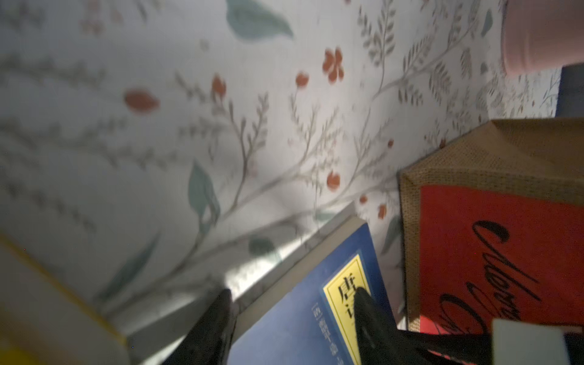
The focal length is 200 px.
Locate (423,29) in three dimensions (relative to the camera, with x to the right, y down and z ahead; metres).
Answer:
(0.098, -0.106, 0.151)

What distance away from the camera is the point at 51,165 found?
0.062 metres

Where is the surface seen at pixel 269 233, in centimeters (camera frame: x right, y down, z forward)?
(-1.1, 2.4, 10.5)

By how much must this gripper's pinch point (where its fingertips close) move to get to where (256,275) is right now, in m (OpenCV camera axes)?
(-0.018, -0.006, 0.008)

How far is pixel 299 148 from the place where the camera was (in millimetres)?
108

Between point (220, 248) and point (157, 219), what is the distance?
28 mm

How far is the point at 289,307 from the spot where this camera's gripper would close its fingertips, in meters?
0.014

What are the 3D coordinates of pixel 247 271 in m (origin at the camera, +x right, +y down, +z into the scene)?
(-0.022, 0.041, 0.101)

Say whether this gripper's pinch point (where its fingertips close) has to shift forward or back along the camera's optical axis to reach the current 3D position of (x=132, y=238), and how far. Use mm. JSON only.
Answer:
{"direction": "back", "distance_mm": 21}

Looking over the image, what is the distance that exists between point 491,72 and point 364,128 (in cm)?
21.4

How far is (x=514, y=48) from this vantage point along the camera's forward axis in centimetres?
22.6

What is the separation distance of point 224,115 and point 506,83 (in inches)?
13.89

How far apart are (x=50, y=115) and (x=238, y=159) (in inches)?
2.26

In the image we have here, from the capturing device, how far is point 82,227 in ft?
0.220

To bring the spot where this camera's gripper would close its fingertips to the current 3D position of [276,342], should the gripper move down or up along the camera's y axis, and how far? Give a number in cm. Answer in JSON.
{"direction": "down", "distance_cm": 2.5}

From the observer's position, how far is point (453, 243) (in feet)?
0.486

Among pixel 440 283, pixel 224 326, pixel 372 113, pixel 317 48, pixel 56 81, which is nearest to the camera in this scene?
pixel 56 81

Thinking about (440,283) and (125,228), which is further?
(440,283)

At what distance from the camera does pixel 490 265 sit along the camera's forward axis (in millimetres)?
136

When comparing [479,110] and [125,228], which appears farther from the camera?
[479,110]

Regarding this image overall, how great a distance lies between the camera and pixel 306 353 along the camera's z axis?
0.368 ft

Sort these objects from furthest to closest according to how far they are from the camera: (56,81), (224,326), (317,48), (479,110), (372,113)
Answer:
1. (479,110)
2. (372,113)
3. (317,48)
4. (224,326)
5. (56,81)

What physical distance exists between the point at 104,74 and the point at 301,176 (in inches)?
3.33

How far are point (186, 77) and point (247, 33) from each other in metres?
0.032

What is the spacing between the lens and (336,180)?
0.125 m

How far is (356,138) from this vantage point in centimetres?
12.9

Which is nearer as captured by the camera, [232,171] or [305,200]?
[232,171]
